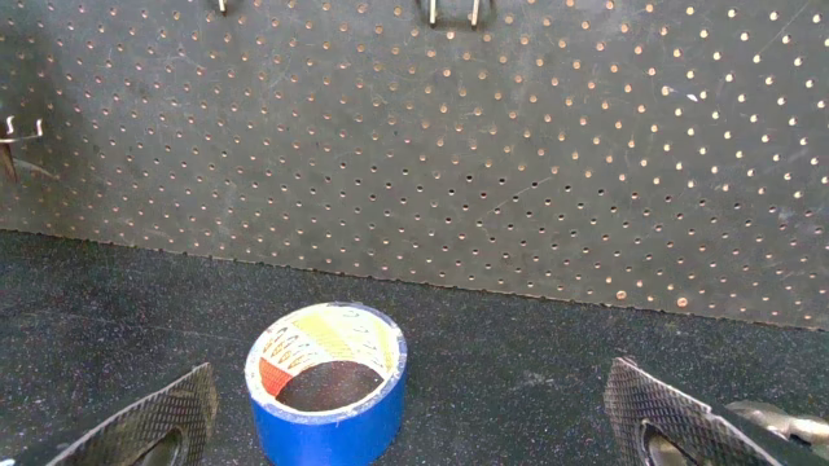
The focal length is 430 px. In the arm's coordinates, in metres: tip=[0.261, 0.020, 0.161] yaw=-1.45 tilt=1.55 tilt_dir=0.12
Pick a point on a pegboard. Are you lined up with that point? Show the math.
Pegboard: pixel (562, 153)
Where the gripper would land, going straight down: below the image
Error right in the image ~ 0.109 m
Error up in the image ~ 0.238 m
Image right, in the arm's axes = (cos(yaw), sin(yaw)) = (cos(-1.45), sin(-1.45)) = (0.121, -0.993)
Image up, in the arm's axes = (-sin(yaw), cos(yaw)) = (0.993, 0.121)
Move = error right * image right + error up * image up = 0.109 * (0.121, -0.993) + 0.238 * (0.993, 0.121) = (0.250, -0.079) m
Target = tip + move = (0.261, 0.020) + (0.250, -0.079) = (0.511, -0.059) m
Distance to move = sqrt(0.250**2 + (-0.079)**2) = 0.262 m
Lined up (within 0.02 m)? 0.262 >= 0.02, so no
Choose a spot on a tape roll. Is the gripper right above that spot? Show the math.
Tape roll: pixel (327, 356)
Where the gripper would land, going straight down: below the image
Error right in the image ~ -0.054 m
Error up in the image ~ 0.146 m
Image right, in the arm's axes = (cos(yaw), sin(yaw)) = (cos(-1.45), sin(-1.45)) = (0.121, -0.993)
Image up, in the arm's axes = (-sin(yaw), cos(yaw)) = (0.993, 0.121)
Move = error right * image right + error up * image up = -0.054 * (0.121, -0.993) + 0.146 * (0.993, 0.121) = (0.138, 0.071) m
Target = tip + move = (0.261, 0.020) + (0.138, 0.071) = (0.399, 0.091) m
Distance to move = sqrt(0.138**2 + 0.071**2) = 0.155 m
Lined up (within 0.02 m)? 0.155 >= 0.02, so no
